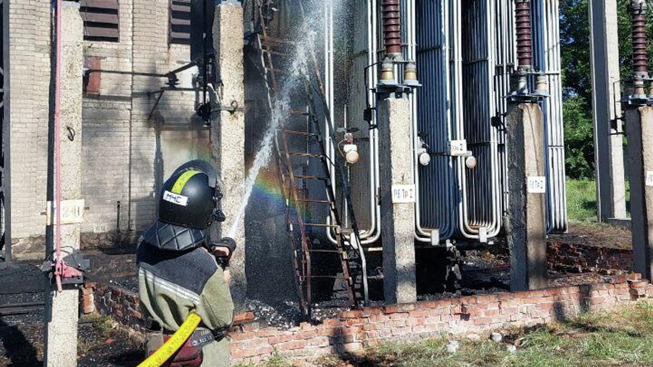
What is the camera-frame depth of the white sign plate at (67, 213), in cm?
589.8
